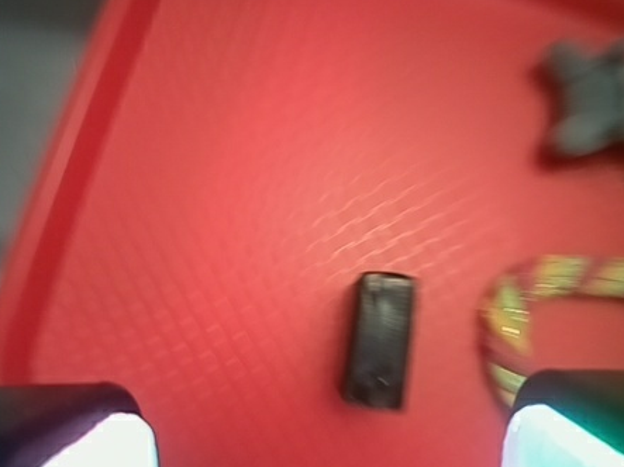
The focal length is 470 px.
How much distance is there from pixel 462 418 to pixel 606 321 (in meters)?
0.08

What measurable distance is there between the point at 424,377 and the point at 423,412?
1.6cm

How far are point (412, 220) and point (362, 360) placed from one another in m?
0.08

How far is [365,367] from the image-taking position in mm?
166

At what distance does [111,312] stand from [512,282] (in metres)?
0.18

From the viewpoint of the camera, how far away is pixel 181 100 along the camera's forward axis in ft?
0.73

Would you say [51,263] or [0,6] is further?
[0,6]

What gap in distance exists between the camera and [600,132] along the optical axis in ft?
0.67

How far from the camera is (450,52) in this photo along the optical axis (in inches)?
9.21

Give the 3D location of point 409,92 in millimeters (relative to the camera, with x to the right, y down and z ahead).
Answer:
(48, -70, 229)

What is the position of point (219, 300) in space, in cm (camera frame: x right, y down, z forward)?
(-4.2, 3.0, 20.8)

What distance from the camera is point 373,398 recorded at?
164 mm

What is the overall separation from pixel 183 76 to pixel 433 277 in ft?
0.50

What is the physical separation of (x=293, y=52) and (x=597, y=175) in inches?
6.42

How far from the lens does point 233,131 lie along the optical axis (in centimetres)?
22.2

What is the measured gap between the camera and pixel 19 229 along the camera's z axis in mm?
195

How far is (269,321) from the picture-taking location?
207 mm

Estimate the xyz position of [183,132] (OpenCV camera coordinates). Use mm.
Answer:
(-61, -48, 220)

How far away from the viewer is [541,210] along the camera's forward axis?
22.1 centimetres

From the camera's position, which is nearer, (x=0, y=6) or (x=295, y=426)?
(x=295, y=426)
